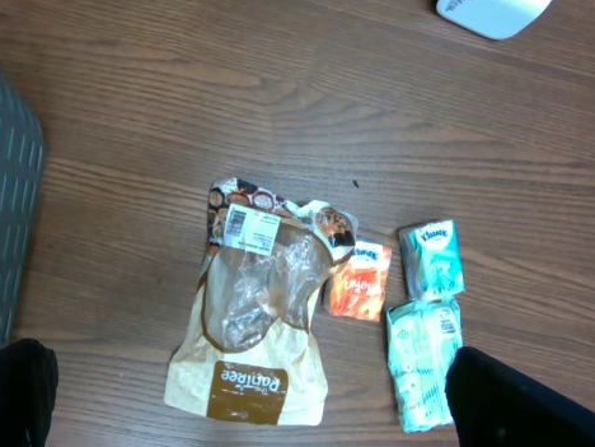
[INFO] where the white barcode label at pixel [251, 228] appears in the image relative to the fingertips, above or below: above
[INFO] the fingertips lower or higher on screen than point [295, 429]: higher
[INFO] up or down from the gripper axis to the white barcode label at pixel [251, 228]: down
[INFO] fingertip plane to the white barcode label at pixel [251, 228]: 265mm
